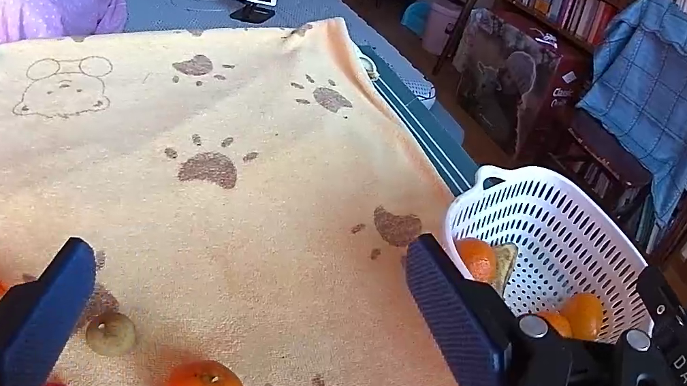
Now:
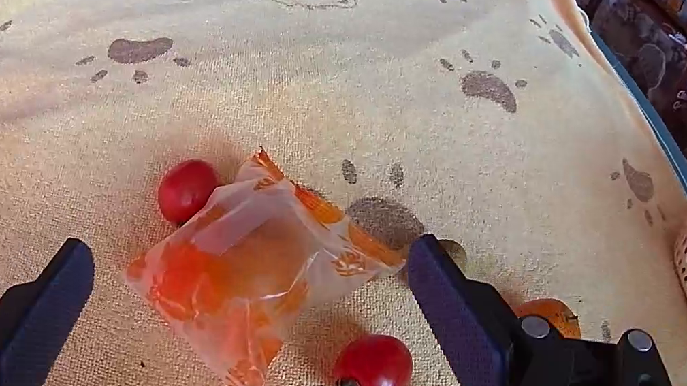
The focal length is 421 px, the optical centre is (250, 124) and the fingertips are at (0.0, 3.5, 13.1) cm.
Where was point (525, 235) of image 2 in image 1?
[221, 301]
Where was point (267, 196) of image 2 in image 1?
out of view
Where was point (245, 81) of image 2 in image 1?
out of view
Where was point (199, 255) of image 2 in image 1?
out of view
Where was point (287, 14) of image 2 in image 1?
[44, 126]
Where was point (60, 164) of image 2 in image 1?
out of view
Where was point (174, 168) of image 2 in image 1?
out of view
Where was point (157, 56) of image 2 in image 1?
out of view
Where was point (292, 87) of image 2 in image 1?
[23, 196]
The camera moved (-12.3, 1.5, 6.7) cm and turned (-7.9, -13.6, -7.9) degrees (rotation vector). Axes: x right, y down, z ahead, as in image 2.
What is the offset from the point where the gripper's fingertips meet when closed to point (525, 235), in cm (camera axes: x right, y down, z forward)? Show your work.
Match in image 1: (221, 301)
Lens distortion: too large to triangulate
Depth ≈ 18.8 cm
Right of the camera ≈ 15.1 cm
Down from the camera ≈ 6.1 cm
Offset = (right, down, depth) - fingertips = (15.1, 6.1, 18.8) - (0.0, 3.5, 13.1) = (15.1, 2.6, 5.7) cm
Between the fingers? no
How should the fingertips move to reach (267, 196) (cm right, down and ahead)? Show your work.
Match in image 1: out of view, so can't triangulate
Depth ≈ 15.0 cm
Right of the camera = (x - centre x) × depth / focal length = (267 - 250) × 15.0 / 421 = 0.6 cm
Down from the camera = (y - centre y) × depth / focal length = (196 - 124) × 15.0 / 421 = 2.6 cm
Offset = (right, down, depth) - fingertips = (0.6, 2.6, 15.0) - (0.0, 3.5, 13.1) = (0.6, -0.9, 1.9) cm
Between the fingers? no
